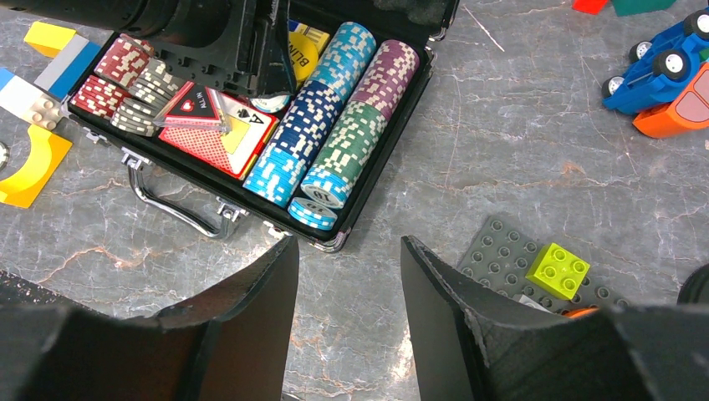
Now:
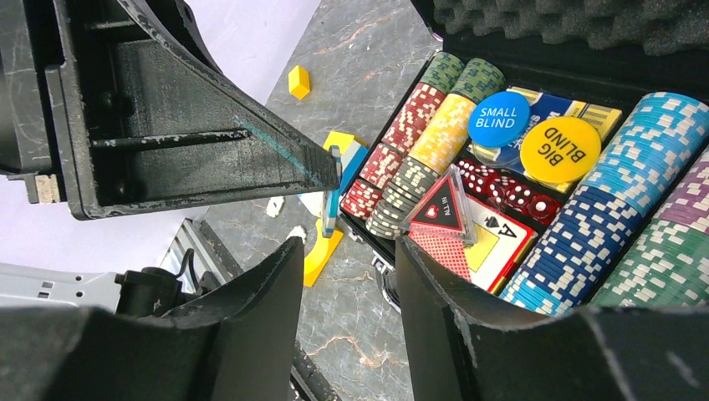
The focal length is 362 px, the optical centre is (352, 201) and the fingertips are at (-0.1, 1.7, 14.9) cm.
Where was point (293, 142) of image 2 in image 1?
out of view
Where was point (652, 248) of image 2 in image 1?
[348, 117]
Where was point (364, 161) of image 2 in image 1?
[99, 55]
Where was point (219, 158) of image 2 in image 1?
out of view
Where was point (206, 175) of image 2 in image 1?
out of view
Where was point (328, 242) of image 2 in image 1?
[52, 153]
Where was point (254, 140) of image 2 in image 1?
out of view
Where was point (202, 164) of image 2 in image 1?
out of view
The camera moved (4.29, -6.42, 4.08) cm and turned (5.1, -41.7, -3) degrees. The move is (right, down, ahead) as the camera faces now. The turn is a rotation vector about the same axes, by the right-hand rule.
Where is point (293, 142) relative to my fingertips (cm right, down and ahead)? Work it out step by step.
Match in image 1: out of view, so can't triangulate
Depth ≈ 13.0 cm
Right of the camera = (x − centre x) × depth / focal length = (293 − 352) × 13.0 / 362 = -2.1 cm
Down from the camera = (y − centre y) × depth / focal length = (142 − 201) × 13.0 / 362 = -2.1 cm
From the fingertips = (right, down, depth) − fingertips = (-2.1, -2.1, 13.0) − (-0.1, 1.7, 14.9) = (-2.0, -3.8, -1.9) cm
Between the fingers? no
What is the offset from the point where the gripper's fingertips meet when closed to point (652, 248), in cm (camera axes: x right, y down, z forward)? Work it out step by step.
Match in image 1: (348, 117)
Lens distortion: small
Without the rotation = (348, 117) rotated by (-5.1, 41.7, 3) degrees = (670, 139)
Parallax in y = 139 − 248 = -109 px
Pixels from centre = 139 − 201 = -62 px
Depth = (focal length × move down − pixels from centre × move ahead) / parallax = (362 × (-6.42) − (-62) × 4.08) / (-109) = (-2324.04 − (-252.96)) / (-109) = -2071.08 / (-109) = 19.0 cm
Right of the camera ≈ 15.9 cm
Down from the camera ≈ 2.5 cm
From the fingertips = (right, down, depth) − fingertips = (15.9, 2.5, 19.0) − (-0.1, 1.7, 14.9) = (16.0, 0.8, 4.1) cm
Between the fingers? no
